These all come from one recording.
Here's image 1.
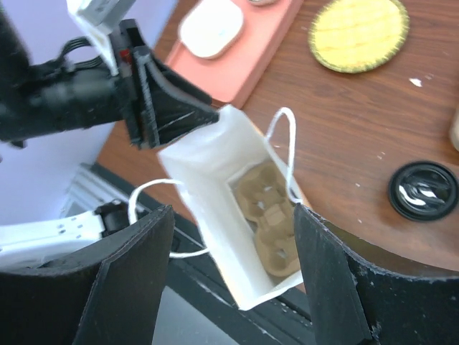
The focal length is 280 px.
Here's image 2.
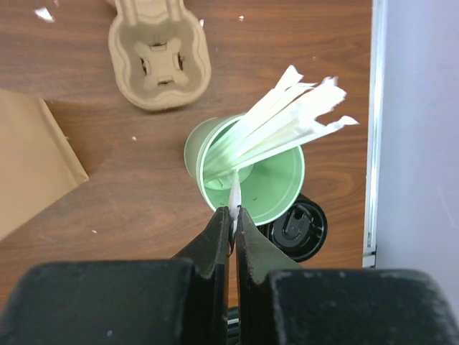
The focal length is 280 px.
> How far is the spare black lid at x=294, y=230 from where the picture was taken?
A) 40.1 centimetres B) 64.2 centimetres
A
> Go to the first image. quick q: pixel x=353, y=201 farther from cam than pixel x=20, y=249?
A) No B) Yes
B
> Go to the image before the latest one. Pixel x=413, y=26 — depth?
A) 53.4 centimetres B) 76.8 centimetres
A
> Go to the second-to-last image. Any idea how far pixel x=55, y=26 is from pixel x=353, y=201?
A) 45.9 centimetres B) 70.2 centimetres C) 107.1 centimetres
B
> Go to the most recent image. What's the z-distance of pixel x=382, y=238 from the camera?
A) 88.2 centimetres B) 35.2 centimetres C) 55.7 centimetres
C
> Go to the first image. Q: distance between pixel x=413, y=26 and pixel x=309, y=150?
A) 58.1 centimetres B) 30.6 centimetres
B
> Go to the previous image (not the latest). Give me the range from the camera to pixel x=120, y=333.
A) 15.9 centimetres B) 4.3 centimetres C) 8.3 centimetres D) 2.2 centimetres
C
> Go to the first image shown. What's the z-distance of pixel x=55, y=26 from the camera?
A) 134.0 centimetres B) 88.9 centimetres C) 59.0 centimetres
C
